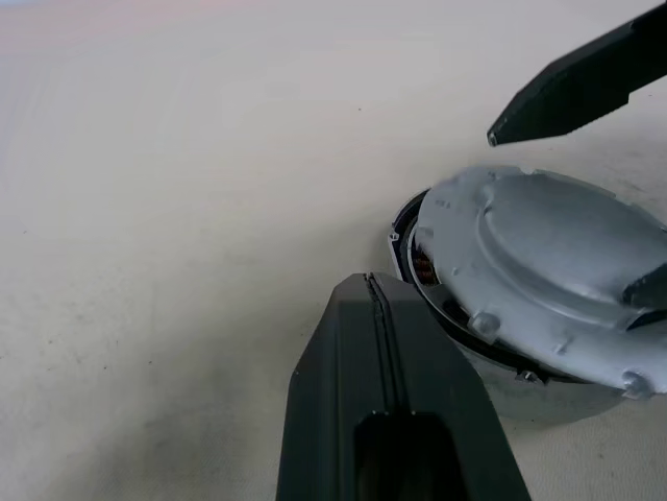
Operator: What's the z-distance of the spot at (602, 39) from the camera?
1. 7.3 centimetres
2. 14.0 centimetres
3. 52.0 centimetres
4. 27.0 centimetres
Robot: 2
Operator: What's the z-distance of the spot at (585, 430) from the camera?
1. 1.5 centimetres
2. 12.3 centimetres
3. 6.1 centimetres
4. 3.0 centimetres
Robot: 2
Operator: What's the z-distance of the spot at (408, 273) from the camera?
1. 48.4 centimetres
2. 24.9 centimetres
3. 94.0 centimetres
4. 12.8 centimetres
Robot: 4
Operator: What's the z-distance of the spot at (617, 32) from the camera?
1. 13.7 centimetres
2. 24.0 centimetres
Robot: 1
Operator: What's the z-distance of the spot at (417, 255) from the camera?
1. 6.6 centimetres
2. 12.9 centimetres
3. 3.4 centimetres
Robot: 2
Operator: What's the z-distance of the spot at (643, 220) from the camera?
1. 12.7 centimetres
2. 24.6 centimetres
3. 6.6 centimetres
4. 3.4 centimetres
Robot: 1
